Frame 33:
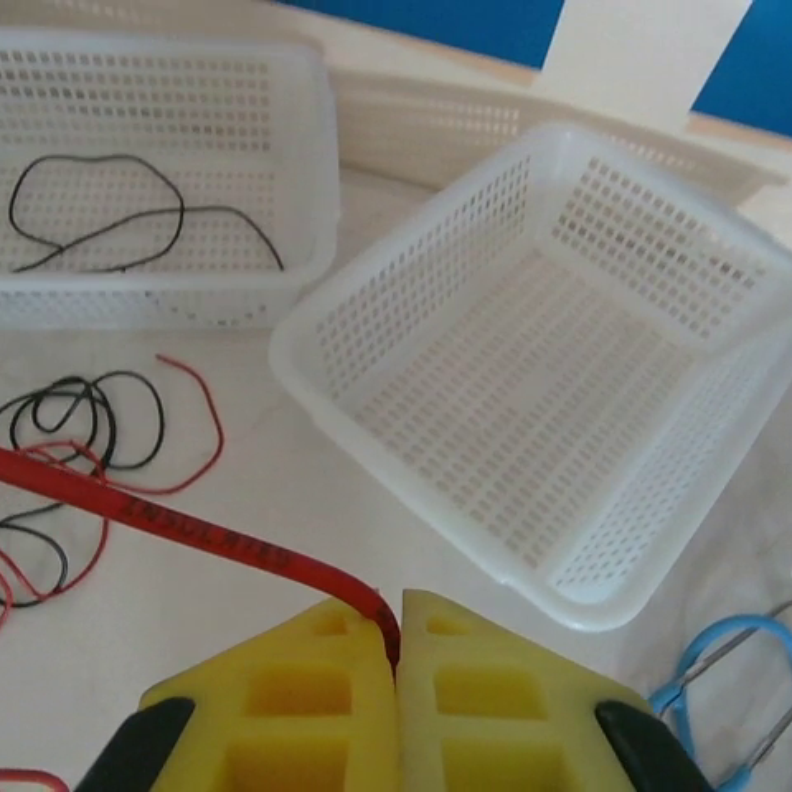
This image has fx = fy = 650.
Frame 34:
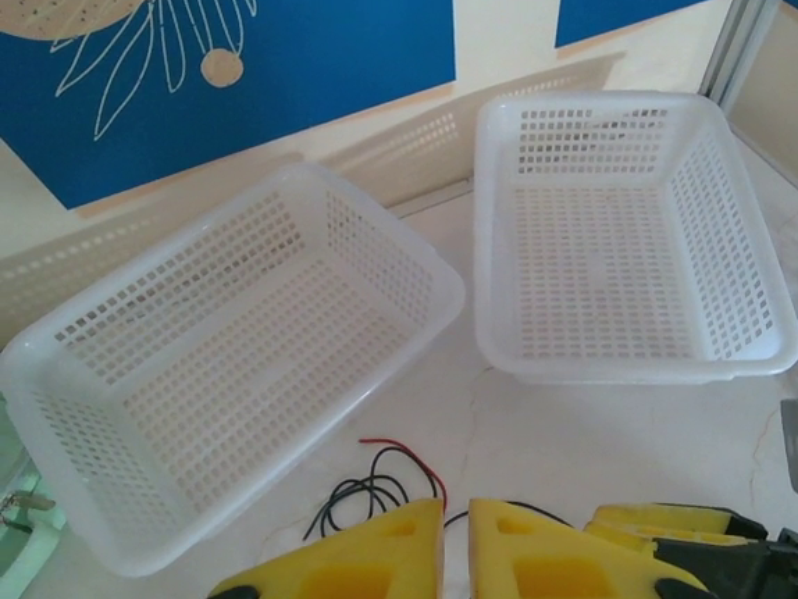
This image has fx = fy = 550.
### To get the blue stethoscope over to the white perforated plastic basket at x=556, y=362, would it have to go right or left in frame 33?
left

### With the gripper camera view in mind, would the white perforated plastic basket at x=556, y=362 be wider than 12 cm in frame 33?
yes

